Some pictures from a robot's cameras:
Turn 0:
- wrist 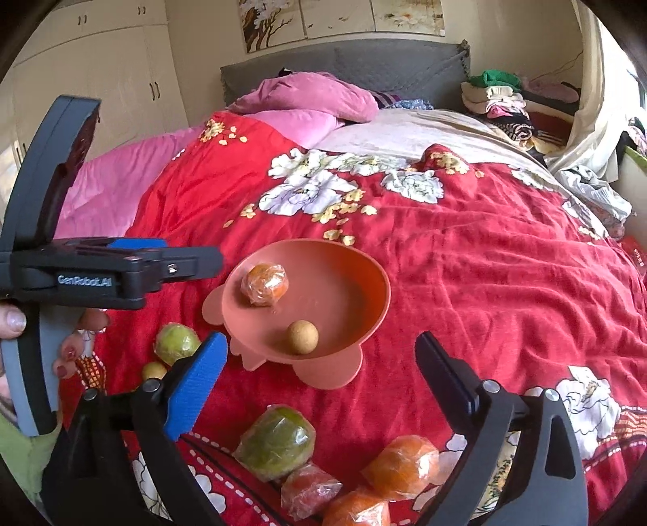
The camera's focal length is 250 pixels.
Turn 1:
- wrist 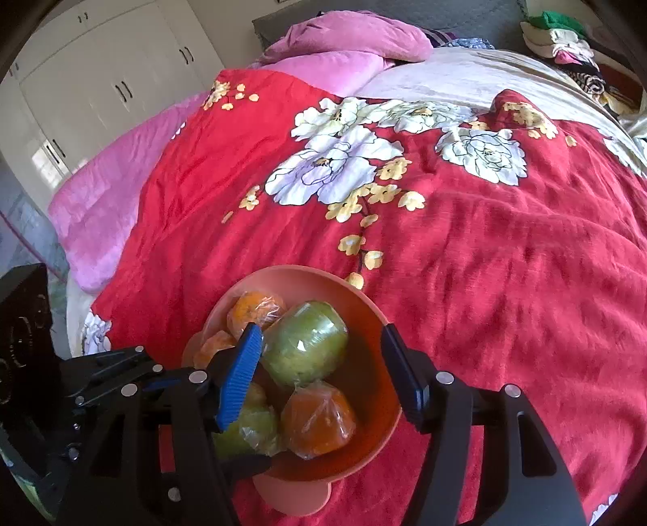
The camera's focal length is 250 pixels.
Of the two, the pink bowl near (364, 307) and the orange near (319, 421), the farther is the pink bowl.
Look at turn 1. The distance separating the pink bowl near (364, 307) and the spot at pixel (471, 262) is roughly 7.7 cm.
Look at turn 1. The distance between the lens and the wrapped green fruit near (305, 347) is 12.4 cm.
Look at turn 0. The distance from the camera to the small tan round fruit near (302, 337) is 17.9 cm.
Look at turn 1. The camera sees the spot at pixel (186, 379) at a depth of 7.1 cm.
